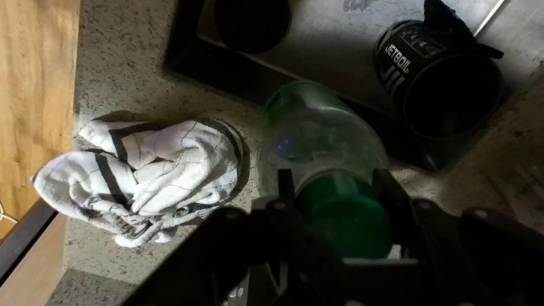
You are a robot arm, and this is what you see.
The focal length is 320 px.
Q: How far away from the viewer does the point at <355, 178> sit, in cm? Format: JSON
A: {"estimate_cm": 15.0}
Q: Give the pixel coordinates of the green bottle. Format: JSON
A: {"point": [314, 135]}
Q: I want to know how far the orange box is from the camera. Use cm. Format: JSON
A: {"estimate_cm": null}
Q: How far is the point at <154, 254> from me, looking through this camera, in cm? Format: JSON
A: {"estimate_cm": 54.7}
Q: Can the camera see the black Jetboil cup right now? Format: JSON
A: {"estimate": true}
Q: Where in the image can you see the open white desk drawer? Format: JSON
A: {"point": null}
